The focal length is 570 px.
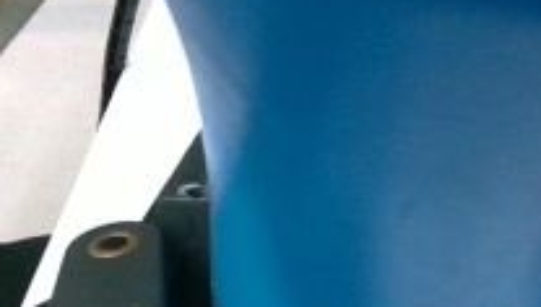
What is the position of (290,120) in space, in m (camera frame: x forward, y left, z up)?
(0.049, -0.002, 0.003)

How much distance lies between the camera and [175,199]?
0.092 meters

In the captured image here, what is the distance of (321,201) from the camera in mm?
53

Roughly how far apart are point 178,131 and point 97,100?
38.68 inches

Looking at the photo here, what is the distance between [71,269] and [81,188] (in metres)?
0.179

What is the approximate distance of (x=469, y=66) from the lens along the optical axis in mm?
39

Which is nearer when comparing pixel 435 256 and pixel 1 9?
pixel 435 256

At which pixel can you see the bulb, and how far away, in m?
(466,61), 0.039 m

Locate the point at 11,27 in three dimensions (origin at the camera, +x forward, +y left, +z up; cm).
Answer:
(136.7, 59.4, 29.5)

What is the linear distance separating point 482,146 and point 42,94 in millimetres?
1265

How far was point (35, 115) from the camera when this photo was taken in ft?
3.824

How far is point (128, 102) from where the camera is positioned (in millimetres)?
283

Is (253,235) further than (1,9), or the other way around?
(1,9)

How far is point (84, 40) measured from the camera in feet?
4.378

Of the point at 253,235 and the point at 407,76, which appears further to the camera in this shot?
the point at 253,235

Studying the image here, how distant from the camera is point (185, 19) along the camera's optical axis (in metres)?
0.048

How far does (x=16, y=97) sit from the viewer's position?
3.940 feet
